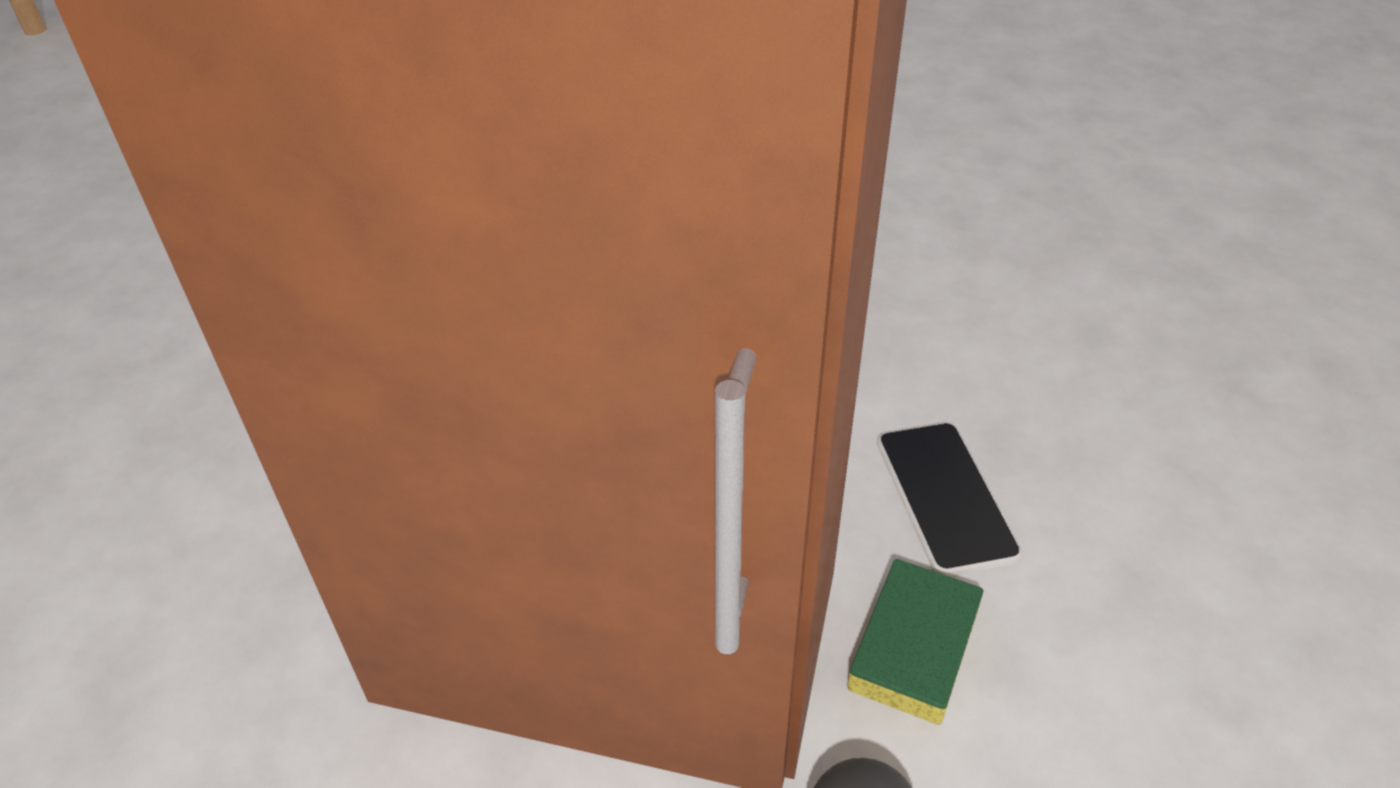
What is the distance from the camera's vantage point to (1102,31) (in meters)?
1.41

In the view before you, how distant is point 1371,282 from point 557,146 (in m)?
0.96

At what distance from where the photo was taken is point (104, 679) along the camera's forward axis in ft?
2.44

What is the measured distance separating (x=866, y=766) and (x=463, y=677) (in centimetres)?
25.0

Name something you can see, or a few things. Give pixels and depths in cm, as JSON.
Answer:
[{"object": "sponge", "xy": [915, 641], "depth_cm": 72.6}]

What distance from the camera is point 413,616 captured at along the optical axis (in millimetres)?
628

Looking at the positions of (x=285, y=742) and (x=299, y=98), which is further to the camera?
(x=285, y=742)

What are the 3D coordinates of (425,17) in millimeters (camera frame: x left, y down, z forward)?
(89, -123, 351)

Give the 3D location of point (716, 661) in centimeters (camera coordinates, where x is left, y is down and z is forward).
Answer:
(-0.9, 14.5, 58.2)

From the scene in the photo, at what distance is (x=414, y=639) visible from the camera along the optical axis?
64.7 centimetres

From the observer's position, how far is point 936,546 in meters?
0.81

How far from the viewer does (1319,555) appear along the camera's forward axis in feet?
2.64

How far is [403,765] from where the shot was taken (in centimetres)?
69.5

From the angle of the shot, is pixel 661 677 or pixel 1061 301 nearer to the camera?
pixel 661 677

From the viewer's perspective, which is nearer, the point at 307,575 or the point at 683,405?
the point at 683,405

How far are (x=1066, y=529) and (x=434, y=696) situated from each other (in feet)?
1.57

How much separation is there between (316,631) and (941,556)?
17.98 inches

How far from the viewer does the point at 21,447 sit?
900mm
